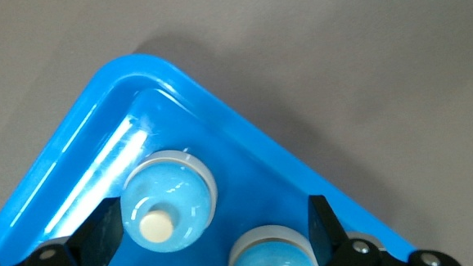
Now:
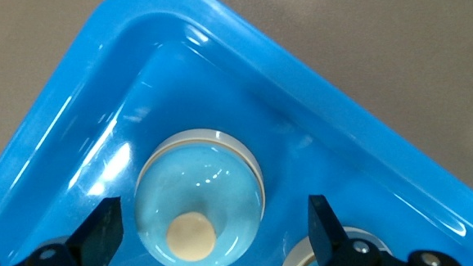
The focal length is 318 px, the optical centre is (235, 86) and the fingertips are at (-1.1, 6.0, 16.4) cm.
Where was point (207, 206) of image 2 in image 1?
[170, 206]
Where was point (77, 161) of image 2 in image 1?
[84, 169]
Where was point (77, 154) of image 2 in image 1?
[86, 162]
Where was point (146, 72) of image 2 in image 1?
[134, 109]
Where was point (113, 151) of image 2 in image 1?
[109, 164]
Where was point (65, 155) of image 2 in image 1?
[79, 162]
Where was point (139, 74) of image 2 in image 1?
[129, 110]
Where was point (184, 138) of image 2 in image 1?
[160, 157]
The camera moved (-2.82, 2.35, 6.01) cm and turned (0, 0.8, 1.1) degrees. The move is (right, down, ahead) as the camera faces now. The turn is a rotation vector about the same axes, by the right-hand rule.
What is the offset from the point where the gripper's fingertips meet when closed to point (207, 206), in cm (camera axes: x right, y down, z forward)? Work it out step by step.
In image 1: (170, 206)
Lens distortion: small
Corrected for the turn = (170, 206) rotated by (0, -0.8, -1.1) degrees = (168, 208)
Disparity in x = 168 - 207 = -39 px
Pixels from centre = 168 - 235 = -67 px
Depth = (focal length × move right - pixels from centre × move ahead) / disparity = (318 × (-2.82) - (-67) × 6.01) / (-39) = (-896.76 - (-402.67)) / (-39) = -494.09 / (-39) = 12.7 cm
Right of the camera = (x - centre x) × depth / focal length = (207 - 235) × 12.7 / 318 = -1.1 cm
Down from the camera = (y - centre y) × depth / focal length = (206 - 86) × 12.7 / 318 = 4.8 cm
Offset = (right, down, depth) - fingertips = (-1.1, 4.8, 12.7) - (-1.1, 6.0, 16.4) = (0.0, -1.2, -3.7) cm
Between the fingers? maybe
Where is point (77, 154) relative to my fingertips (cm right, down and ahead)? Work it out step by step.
In image 1: (86, 162)
Lens distortion: small, but the point shifts too little to triangulate reliably
Depth by eye ≈ 15.3 cm
Right of the camera = (x - centre x) × depth / focal length = (77 - 235) × 15.3 / 318 = -7.6 cm
Down from the camera = (y - centre y) × depth / focal length = (154 - 86) × 15.3 / 318 = 3.3 cm
Offset = (right, down, depth) - fingertips = (-7.6, 3.3, 15.3) - (-1.1, 6.0, 16.4) = (-6.5, -2.7, -1.1) cm
Between the fingers? no
